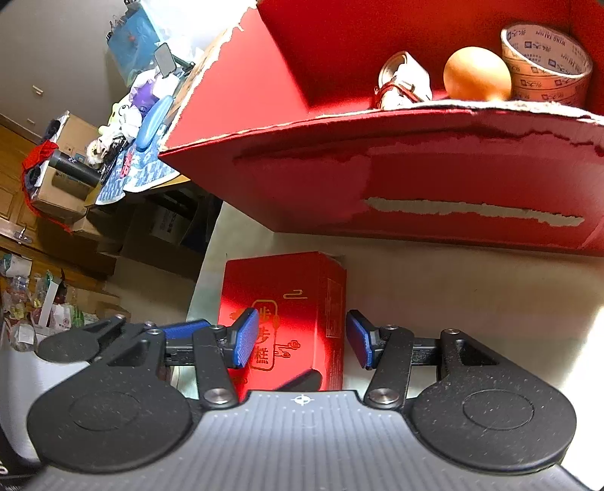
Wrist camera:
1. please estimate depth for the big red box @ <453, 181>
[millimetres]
101 millimetres.
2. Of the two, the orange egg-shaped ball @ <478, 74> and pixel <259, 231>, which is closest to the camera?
The orange egg-shaped ball @ <478, 74>.
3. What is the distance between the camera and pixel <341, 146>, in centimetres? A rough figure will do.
10 centimetres.
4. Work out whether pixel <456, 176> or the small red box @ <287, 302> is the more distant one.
The small red box @ <287, 302>.
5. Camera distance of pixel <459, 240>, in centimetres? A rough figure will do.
16 centimetres.
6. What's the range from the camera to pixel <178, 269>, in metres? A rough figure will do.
1.28 metres.
